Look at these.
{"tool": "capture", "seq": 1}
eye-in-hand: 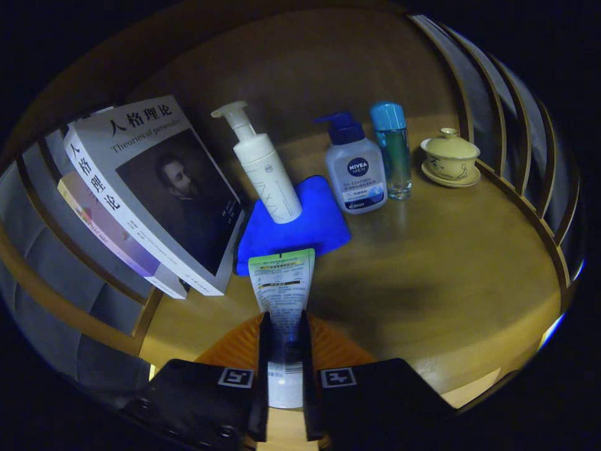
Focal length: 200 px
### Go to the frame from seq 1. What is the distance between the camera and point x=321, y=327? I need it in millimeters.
115 millimeters

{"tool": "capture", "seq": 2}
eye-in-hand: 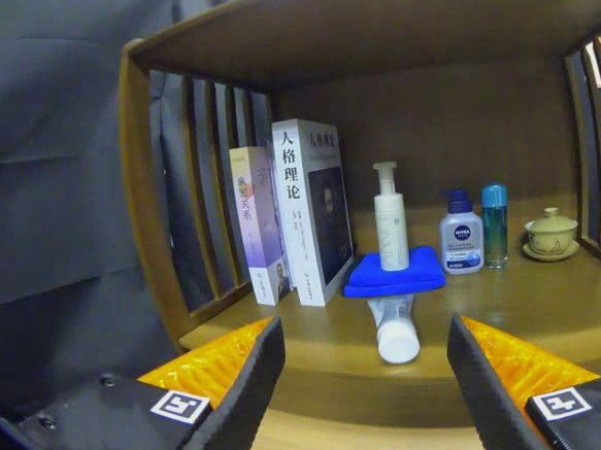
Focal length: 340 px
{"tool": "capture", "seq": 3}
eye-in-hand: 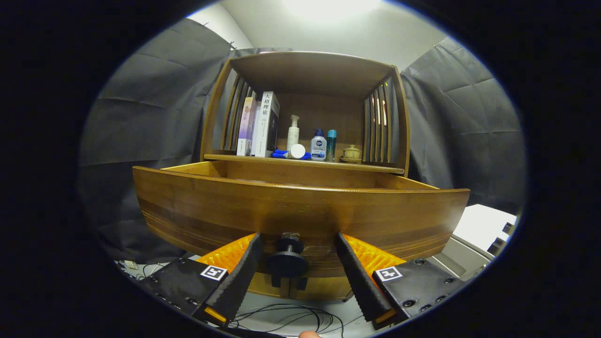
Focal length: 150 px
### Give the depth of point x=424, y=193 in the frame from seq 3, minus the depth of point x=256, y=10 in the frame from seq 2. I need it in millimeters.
-125 millimeters

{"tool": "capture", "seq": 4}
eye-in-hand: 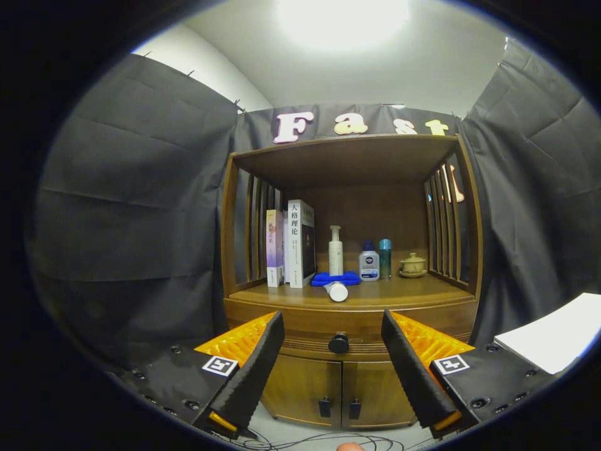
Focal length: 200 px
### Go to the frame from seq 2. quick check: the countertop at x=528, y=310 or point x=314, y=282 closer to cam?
the countertop at x=528, y=310

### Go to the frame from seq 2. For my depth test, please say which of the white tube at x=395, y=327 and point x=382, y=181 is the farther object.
point x=382, y=181

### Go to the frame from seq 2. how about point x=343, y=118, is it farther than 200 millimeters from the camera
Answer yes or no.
yes

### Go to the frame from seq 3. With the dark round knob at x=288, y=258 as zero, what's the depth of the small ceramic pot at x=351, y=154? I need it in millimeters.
481 millimeters

